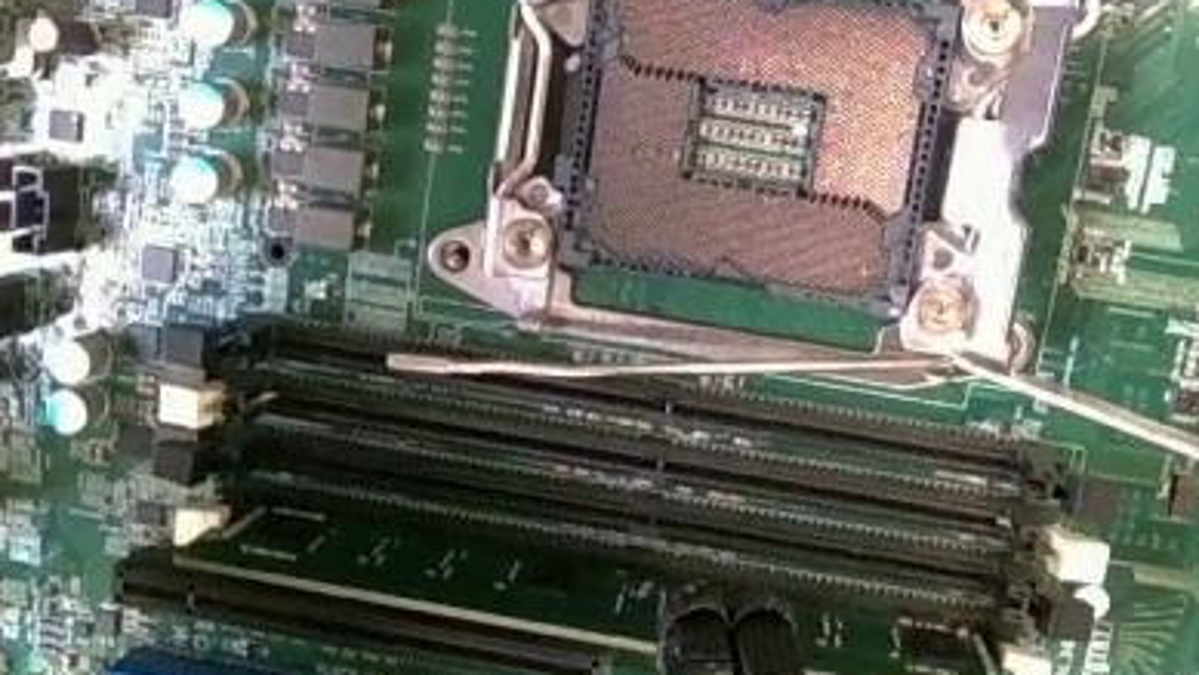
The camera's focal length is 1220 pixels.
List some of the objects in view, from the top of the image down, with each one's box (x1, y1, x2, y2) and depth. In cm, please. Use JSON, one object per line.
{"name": "black memory slot", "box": [222, 364, 1023, 518], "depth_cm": 21.1}
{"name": "black memory slot", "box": [240, 416, 1023, 576], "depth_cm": 20.6}
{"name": "black memory slot", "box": [237, 472, 1005, 616], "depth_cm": 21.2}

